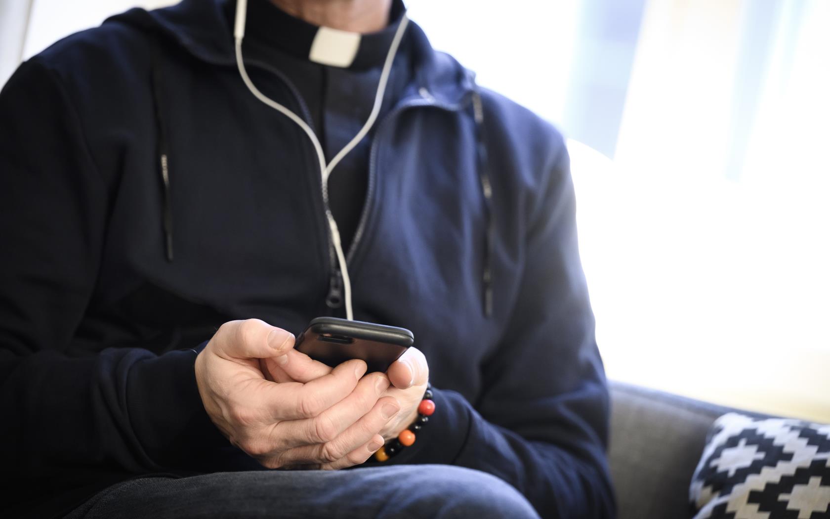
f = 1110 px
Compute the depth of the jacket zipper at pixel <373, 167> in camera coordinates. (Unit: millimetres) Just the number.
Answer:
958
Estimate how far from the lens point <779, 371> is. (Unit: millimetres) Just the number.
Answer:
1260
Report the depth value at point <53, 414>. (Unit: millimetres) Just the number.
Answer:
795
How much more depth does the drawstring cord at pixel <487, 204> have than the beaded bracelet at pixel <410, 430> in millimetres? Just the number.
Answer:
194
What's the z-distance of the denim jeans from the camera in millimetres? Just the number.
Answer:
690
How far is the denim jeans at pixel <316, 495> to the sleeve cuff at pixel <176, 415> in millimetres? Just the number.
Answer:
144
